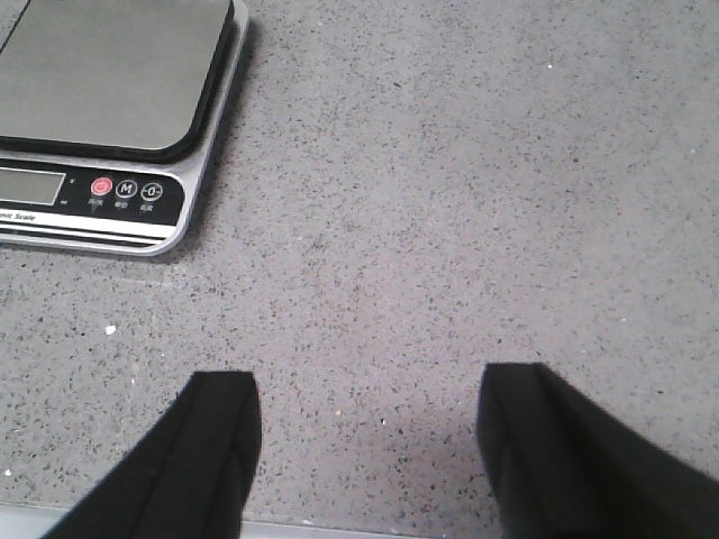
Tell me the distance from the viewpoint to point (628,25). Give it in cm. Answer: approx. 40.5 cm
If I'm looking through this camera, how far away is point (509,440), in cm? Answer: approx. 9.7 cm
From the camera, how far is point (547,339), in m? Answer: approx. 0.292 m
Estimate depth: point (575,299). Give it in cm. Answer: approx. 30.3 cm
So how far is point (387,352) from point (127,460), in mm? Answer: approx. 217 mm
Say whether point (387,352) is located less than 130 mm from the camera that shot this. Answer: nope
